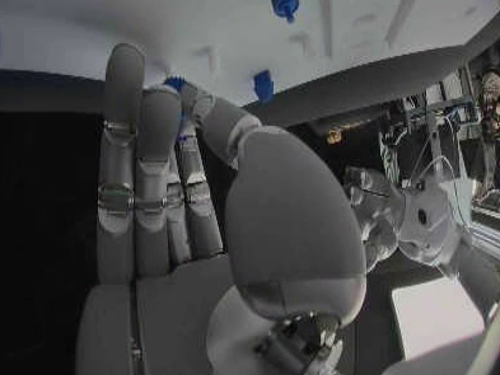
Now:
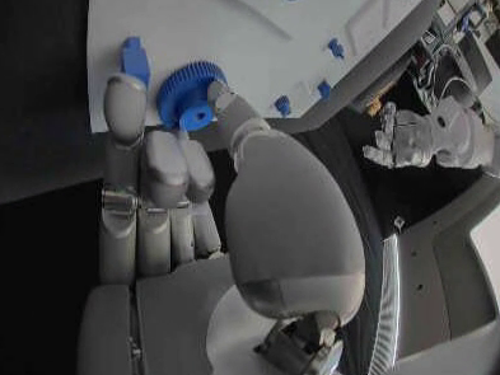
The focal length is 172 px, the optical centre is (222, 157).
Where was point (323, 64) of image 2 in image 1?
[261, 33]
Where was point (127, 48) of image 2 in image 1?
moved
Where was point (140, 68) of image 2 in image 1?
moved
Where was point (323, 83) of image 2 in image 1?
[263, 74]
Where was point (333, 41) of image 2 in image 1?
out of view
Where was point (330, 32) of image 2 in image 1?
out of view
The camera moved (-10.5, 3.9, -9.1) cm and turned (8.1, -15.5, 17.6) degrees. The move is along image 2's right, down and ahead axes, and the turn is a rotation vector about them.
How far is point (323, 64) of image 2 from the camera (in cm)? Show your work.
Same point in image 1: (261, 33)
Lens distortion: too large to triangulate
Estimated depth ≈ 20.2 cm
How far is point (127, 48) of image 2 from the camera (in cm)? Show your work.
Same point in image 1: it moved, so can't triangulate
Estimated depth ≈ 7.2 cm
